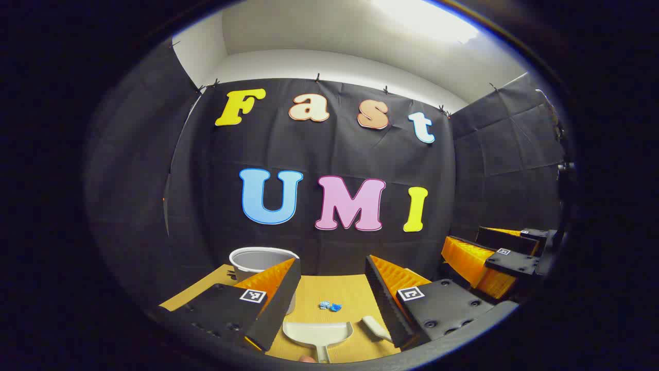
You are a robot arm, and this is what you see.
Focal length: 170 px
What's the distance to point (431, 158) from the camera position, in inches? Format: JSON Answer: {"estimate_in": 28.7}
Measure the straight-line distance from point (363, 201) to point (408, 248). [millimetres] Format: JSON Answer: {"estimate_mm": 361}
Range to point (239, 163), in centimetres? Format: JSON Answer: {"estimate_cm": 61.8}
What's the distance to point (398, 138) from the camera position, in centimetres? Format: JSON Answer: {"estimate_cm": 70.4}
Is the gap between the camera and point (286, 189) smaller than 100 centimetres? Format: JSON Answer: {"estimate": true}
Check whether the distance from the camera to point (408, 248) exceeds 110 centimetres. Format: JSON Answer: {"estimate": false}
